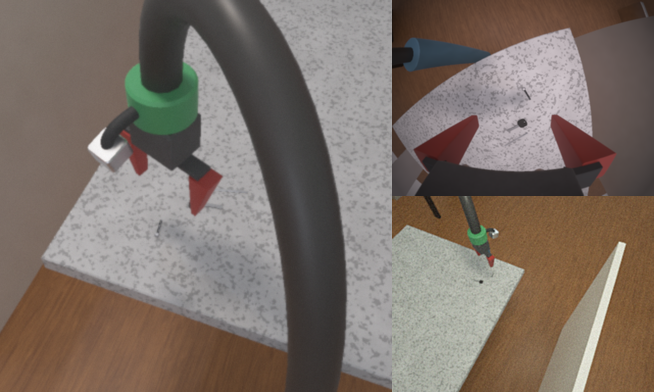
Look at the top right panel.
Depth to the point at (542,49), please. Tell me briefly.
19.7 cm, roughly.

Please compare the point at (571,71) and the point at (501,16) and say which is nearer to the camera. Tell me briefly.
The point at (571,71) is closer.

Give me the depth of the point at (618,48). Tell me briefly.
Maybe 34.5 cm.

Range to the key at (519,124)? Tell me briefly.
24.3 cm from the camera.

